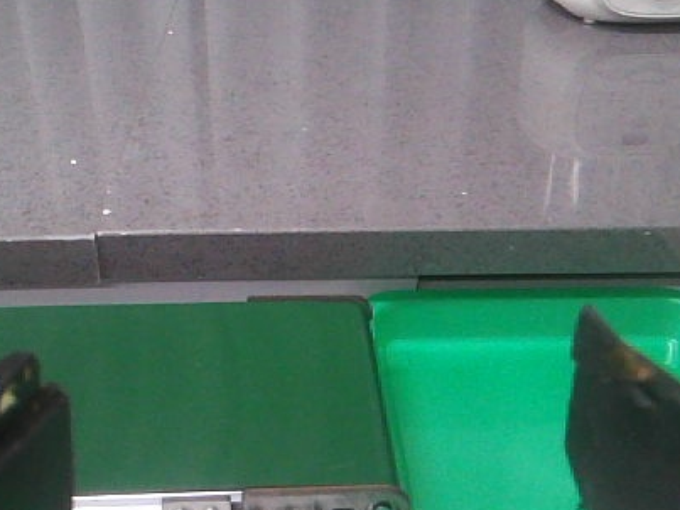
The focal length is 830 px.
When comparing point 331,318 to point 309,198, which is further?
point 309,198

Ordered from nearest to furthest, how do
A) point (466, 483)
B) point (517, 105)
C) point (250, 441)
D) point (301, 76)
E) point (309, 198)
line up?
point (250, 441) → point (466, 483) → point (309, 198) → point (517, 105) → point (301, 76)

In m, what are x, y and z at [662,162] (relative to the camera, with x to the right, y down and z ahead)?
(0.256, -0.074, 0.677)

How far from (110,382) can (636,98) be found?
56.1 centimetres

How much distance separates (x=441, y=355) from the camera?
61.9cm

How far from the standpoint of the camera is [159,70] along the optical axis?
83.0 cm

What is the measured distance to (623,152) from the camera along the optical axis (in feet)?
2.277

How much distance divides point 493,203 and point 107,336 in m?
0.288

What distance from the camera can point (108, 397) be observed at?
0.468m

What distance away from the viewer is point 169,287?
589 mm

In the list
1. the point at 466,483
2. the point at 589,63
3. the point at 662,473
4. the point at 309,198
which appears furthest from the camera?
the point at 589,63

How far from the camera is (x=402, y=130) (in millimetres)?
718

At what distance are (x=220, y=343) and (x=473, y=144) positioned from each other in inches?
11.92

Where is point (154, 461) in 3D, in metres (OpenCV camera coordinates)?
(-0.095, 0.105, 0.433)

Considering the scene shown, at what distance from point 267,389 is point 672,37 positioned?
0.716 metres

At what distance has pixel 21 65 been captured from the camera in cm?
82.8

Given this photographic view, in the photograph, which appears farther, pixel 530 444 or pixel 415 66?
pixel 415 66

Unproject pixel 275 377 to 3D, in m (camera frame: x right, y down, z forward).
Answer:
(-0.037, 0.070, 0.487)

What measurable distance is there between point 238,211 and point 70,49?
0.404m

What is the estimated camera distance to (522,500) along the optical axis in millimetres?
513

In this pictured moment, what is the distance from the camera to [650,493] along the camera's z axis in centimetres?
9.7

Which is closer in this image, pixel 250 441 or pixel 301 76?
pixel 250 441

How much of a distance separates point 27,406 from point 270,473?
0.340m
